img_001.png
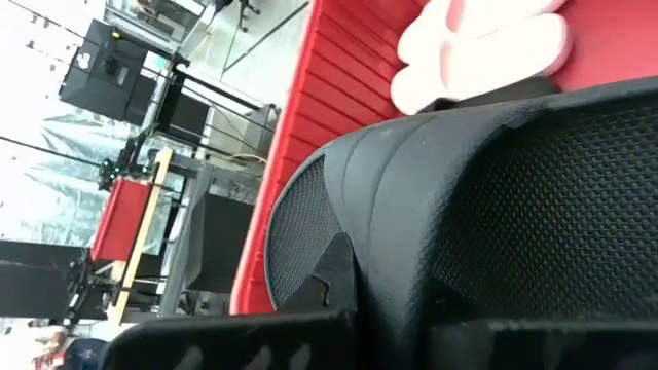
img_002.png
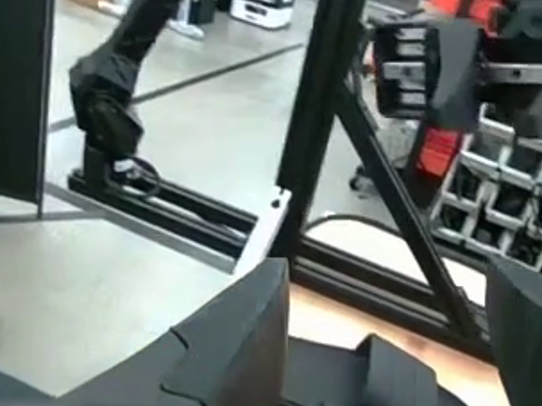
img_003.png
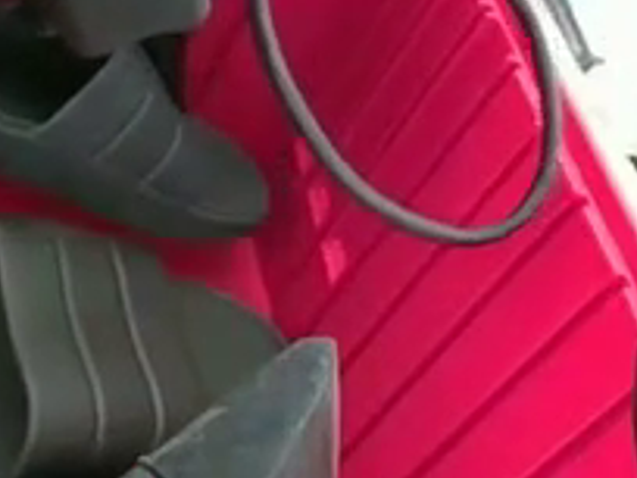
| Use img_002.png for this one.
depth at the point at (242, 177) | 266.9 centimeters |
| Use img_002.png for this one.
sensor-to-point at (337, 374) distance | 49.6 centimeters |
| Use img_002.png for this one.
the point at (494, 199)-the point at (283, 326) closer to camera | the point at (283, 326) |
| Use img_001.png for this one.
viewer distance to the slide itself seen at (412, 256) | 6.6 centimeters |
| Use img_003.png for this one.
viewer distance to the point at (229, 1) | 45.7 centimeters |
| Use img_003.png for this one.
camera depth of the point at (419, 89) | 39.6 centimeters |
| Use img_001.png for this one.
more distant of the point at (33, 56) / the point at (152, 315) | the point at (33, 56) |
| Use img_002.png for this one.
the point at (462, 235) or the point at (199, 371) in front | the point at (199, 371) |
